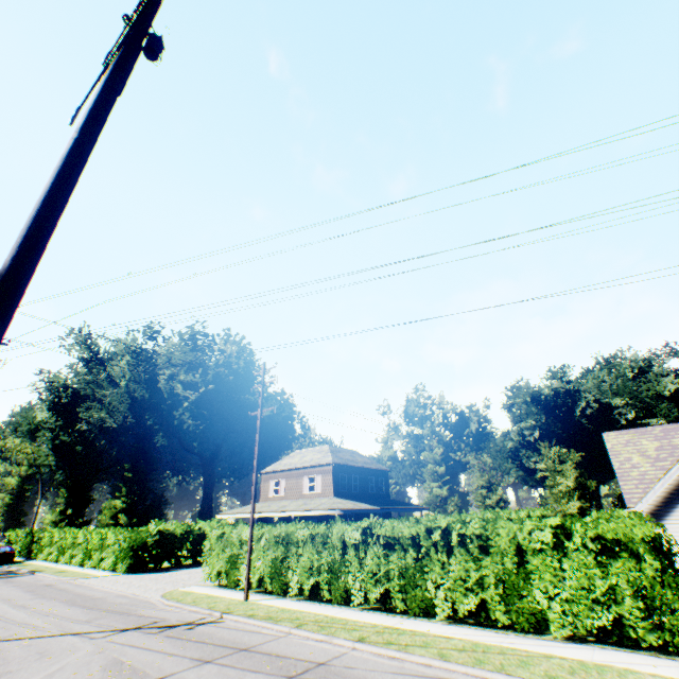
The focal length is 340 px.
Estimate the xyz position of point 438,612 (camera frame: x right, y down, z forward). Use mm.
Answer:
(3572, 9839, 12227)

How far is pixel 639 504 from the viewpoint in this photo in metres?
16.5

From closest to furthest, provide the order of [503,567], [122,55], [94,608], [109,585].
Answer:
[122,55] < [503,567] < [94,608] < [109,585]

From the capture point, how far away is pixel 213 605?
15.2 metres

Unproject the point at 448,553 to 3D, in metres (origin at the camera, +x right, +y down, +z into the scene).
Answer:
(4.08, 8.02, 12.74)

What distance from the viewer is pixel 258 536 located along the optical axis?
61.8 ft

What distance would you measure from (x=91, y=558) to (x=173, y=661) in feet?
90.8

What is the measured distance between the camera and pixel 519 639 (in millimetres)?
10078

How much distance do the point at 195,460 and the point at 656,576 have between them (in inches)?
2765

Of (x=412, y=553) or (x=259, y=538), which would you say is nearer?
(x=412, y=553)

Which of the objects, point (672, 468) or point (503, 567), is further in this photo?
point (672, 468)

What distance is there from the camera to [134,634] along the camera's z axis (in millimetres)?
11898

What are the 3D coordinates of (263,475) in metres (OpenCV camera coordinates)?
(-8.45, 15.18, 37.81)

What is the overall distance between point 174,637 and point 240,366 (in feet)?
182

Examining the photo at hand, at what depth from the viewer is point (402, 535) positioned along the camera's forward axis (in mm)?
13727

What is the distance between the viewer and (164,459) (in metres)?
70.4

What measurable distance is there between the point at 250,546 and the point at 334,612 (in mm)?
5370

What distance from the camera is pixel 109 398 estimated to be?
58031 millimetres

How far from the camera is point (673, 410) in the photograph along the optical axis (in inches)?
1954

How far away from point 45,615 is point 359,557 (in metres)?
13.9

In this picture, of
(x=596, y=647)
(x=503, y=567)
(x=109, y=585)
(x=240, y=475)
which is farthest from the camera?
(x=240, y=475)

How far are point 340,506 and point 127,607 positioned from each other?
15473 mm
